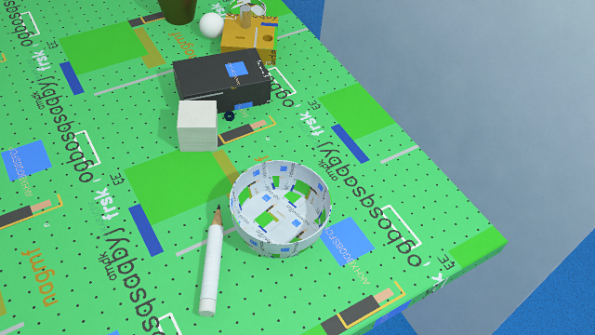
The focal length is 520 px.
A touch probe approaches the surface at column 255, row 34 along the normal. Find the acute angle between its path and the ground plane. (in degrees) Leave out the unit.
90
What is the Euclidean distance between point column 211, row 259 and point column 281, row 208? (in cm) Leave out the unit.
11.0
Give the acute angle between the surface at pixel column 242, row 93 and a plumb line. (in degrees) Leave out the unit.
0
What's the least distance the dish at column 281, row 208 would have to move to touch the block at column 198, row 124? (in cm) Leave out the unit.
7.8
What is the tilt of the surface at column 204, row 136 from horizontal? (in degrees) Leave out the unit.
90
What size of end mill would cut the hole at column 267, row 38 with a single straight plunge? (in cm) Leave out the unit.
1.6
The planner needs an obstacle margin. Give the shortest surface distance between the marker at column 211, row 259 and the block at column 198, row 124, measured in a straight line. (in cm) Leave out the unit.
9.0
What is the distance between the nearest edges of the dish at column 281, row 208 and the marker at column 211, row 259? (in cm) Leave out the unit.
1.4
